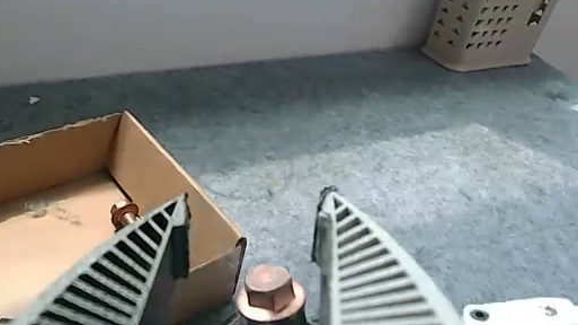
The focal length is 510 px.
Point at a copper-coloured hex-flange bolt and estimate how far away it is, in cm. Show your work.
Pixel: (123, 212)
Endpoints: (111, 219), (136, 206)
Size in pixels = √((136 − 111)² + (219 − 206)²) = 28 px
Physical size ≈ 1.9 cm
Distance from the camera = focal length × physical size ÷ size in pixels = 510 × 1.9 ÷ 28 = 34.6 cm
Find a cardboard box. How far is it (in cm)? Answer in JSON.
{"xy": [8, 212], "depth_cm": 35.7}
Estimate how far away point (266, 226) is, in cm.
38.0
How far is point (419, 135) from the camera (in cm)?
50.7
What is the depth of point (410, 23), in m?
0.664
